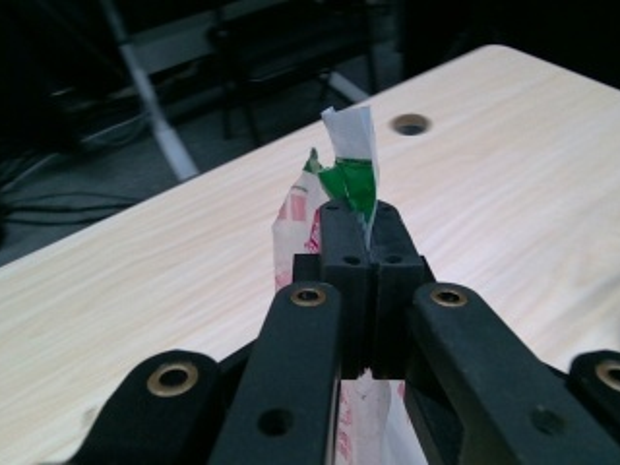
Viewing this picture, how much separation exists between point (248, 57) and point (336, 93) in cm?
64.3

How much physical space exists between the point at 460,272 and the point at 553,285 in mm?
78

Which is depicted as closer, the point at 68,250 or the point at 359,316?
the point at 359,316

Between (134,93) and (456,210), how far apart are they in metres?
1.814

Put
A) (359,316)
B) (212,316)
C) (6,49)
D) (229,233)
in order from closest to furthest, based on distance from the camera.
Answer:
(359,316) → (212,316) → (229,233) → (6,49)

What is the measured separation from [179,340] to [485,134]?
413mm

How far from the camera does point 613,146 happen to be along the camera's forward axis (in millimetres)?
461

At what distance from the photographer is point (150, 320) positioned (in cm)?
38.4

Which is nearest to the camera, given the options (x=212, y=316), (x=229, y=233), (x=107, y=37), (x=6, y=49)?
(x=212, y=316)

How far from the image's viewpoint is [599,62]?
1.089m

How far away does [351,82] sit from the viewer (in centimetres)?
177.3

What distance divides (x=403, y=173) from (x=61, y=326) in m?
0.377

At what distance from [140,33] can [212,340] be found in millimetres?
1449

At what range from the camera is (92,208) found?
1493mm

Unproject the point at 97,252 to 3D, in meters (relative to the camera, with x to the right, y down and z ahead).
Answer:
(-0.223, 0.021, 0.451)

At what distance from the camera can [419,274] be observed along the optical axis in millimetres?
83

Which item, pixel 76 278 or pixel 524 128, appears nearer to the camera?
pixel 76 278

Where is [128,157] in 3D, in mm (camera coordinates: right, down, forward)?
(-708, -292, 1674)

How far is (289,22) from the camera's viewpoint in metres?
1.267

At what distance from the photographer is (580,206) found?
1.340 ft

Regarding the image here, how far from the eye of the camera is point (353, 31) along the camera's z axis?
1.222 metres

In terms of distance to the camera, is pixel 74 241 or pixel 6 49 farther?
pixel 6 49

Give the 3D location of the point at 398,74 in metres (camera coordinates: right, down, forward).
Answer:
(0.367, -0.657, 1.732)
